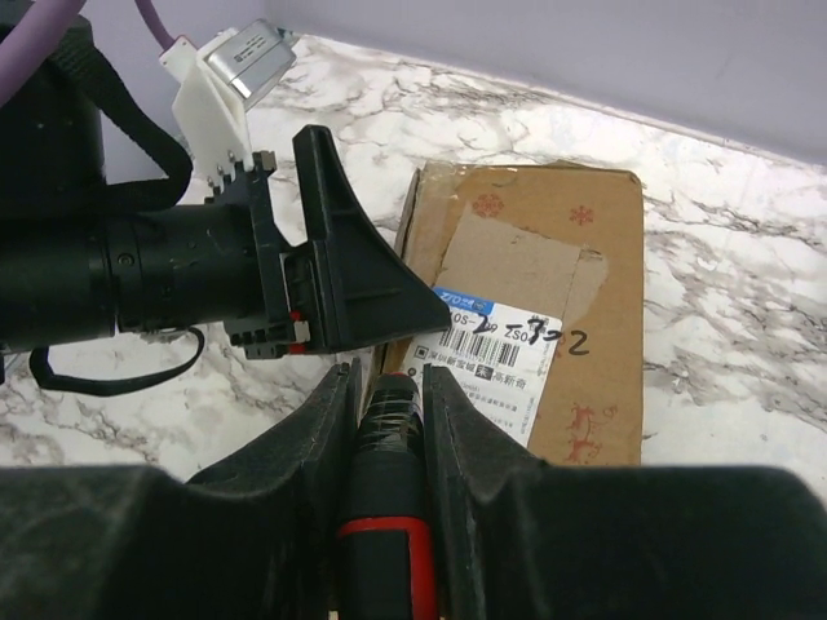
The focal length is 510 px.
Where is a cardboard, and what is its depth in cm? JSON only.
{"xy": [544, 239], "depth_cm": 29.7}
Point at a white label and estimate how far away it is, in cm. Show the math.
Location: (498, 348)
Endpoints: (412, 342), (544, 383)
Size in pixels = √((544 - 412)² + (383 - 342)²) = 138 px
Physical size ≈ 7.4 cm
Depth = focal length · physical size / size in pixels = 510 · 7.4 / 138 = 27.3 cm
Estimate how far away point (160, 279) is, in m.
0.205
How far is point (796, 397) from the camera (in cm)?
36.0
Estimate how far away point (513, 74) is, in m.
0.533
